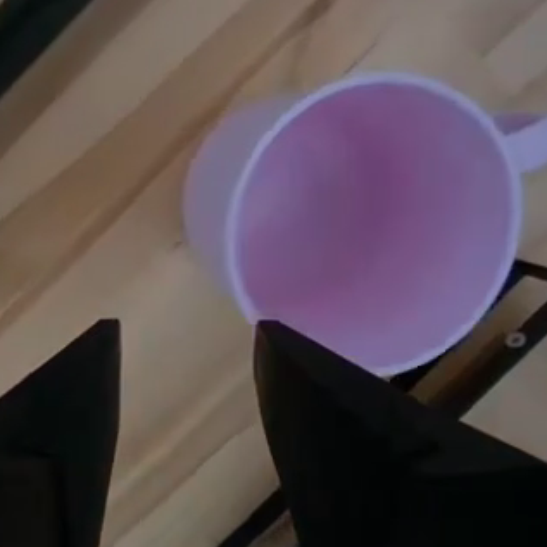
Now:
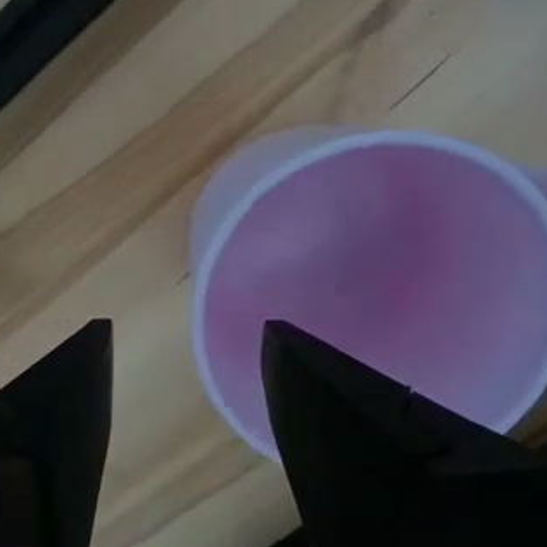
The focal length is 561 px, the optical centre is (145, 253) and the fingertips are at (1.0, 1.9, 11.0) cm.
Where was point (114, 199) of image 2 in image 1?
[105, 180]
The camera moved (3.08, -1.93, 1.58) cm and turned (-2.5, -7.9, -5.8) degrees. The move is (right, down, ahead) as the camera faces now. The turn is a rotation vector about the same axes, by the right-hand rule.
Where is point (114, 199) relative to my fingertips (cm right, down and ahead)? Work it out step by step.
In image 1: (105, 180)
Lens distortion: small
Without the rotation = (105, 180) rotated by (2.5, 7.9, 5.8) degrees = (191, 155)
Shift in x = 191 - 114 = 77 px
Pixels from centre = 191 - 145 = 46 px
Depth = (focal length · move right - pixels from centre · move ahead) / shift = (561 · 3.08 - 46 · 1.58) / 77 = (1727.88 - 72.68) / 77 = 1655.2 / 77 = 21.5 cm
Right of the camera = (x - centre x) · depth / focal length = (114 - 145) · 21.5 / 561 = -1.2 cm
Down from the camera = (y - centre y) · depth / focal length = (199 - 253) · 21.5 / 561 = -2.1 cm
Offset = (right, down, depth) - fingertips = (-1.2, -2.1, 21.5) - (1.0, 1.9, 11.0) = (-2.2, -4.0, 10.5) cm
If I closed now, would that point be between the fingertips? no
